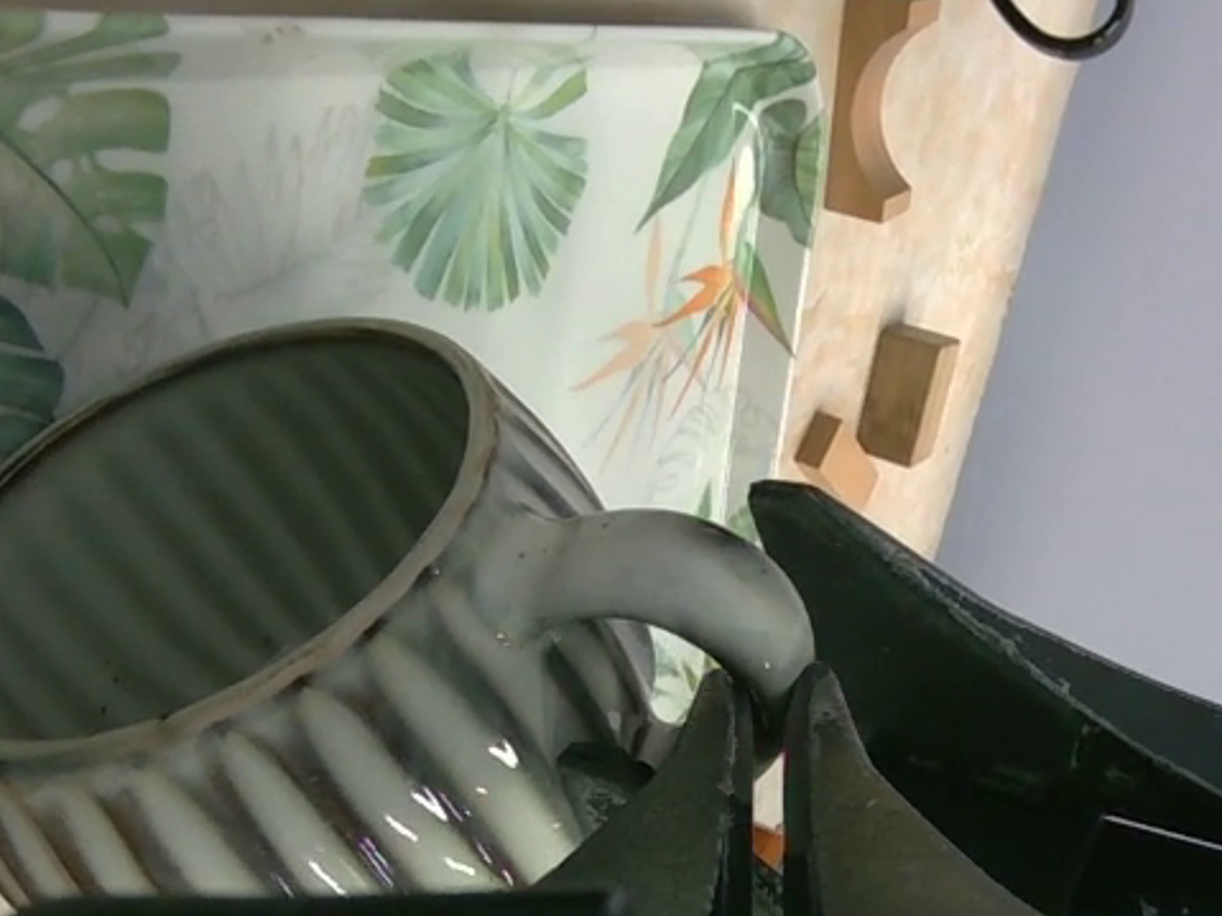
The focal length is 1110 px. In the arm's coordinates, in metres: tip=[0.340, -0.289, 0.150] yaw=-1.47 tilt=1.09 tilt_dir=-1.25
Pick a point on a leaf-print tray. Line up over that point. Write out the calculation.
Leaf-print tray: pixel (8, 200)
Going straight down, the gripper lands at: (353, 536)
Offset right in the image ≈ -0.006 m
Offset up in the image ≈ 0.049 m
Image right, in the arm's axes = (cos(yaw), sin(yaw)) = (cos(-1.47), sin(-1.47)) = (0.101, -0.995)
Image up, in the arm's axes = (-sin(yaw), cos(yaw)) = (0.995, 0.101)
Move = offset right × image right + offset up × image up = -0.006 × (0.101, -0.995) + 0.049 × (0.995, 0.101) = (0.048, 0.011) m
Goal = tip + move = (0.340, -0.289) + (0.048, 0.011) = (0.388, -0.278) m
Distance to move = √(0.048² + 0.011²) = 0.049 m
Already lined up (within 0.02 m)? 0.049 ≥ 0.02, so no
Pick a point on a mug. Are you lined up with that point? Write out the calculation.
Mug: pixel (360, 496)
Going straight down, the gripper lands at: (353, 536)
Offset right in the image ≈ 0.004 m
Offset up in the image ≈ 0.005 m
Image right, in the arm's axes = (cos(yaw), sin(yaw)) = (cos(-1.47), sin(-1.47)) = (0.101, -0.995)
Image up, in the arm's axes = (-sin(yaw), cos(yaw)) = (0.995, 0.101)
Move = offset right × image right + offset up × image up = 0.004 × (0.101, -0.995) + 0.005 × (0.995, 0.101) = (0.005, -0.003) m
Goal = tip + move = (0.340, -0.289) + (0.005, -0.003) = (0.345, -0.292) m
Distance to move = √(0.005² + (-0.003)²) = 0.006 m
Lined up (within 0.02 m)? 0.006 < 0.02, so yes
